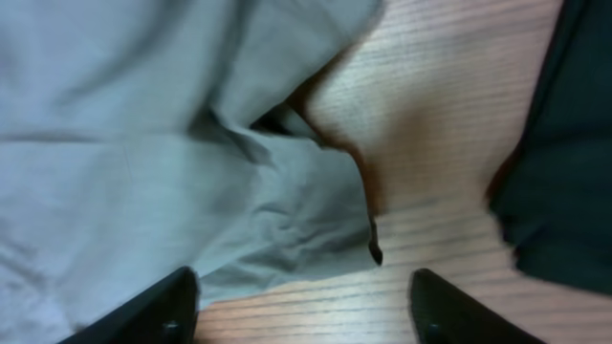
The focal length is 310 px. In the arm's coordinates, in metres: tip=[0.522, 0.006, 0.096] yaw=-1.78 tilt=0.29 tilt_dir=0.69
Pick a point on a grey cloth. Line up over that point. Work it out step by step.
Grey cloth: pixel (149, 187)
Going straight down, the gripper lands at: (339, 193)
Offset right in the image ≈ -0.137 m
Offset up in the image ≈ -0.009 m
Image right, in the arm's axes = (cos(yaw), sin(yaw)) = (cos(-1.78), sin(-1.78)) = (-0.208, -0.978)
Image up, in the arm's axes = (-sin(yaw), cos(yaw)) = (0.978, -0.208)
Move = offset right × image right + offset up × image up = -0.137 × (-0.208, -0.978) + (-0.009) × (0.978, -0.208) = (0.020, 0.136) m
Goal = tip + move = (0.522, 0.006) + (0.020, 0.136) = (0.542, 0.142) m
Length of the move = √(0.020² + 0.136²) = 0.137 m
Lined up before the move (within 0.02 m)? 0.137 ≥ 0.02, so no
